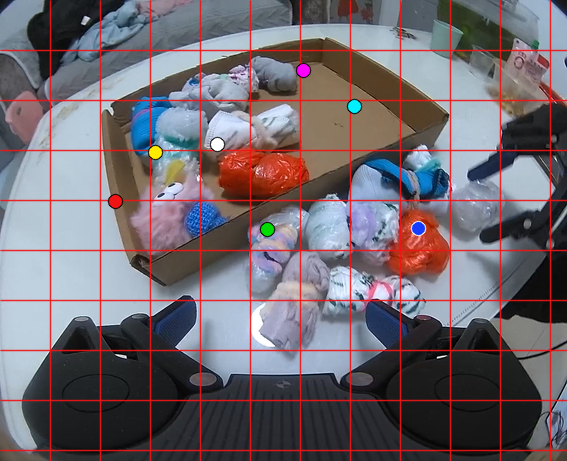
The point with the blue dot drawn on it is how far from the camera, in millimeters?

163 millimetres

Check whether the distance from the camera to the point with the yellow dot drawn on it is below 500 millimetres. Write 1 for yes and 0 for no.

1

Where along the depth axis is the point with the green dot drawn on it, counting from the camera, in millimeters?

168 millimetres

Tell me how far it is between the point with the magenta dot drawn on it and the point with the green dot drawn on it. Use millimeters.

272 millimetres

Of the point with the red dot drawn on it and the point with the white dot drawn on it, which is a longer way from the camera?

The point with the white dot drawn on it

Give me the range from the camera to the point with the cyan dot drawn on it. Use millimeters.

271 millimetres

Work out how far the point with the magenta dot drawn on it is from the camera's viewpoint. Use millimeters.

310 millimetres

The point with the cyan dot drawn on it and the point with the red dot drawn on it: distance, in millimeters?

263 millimetres

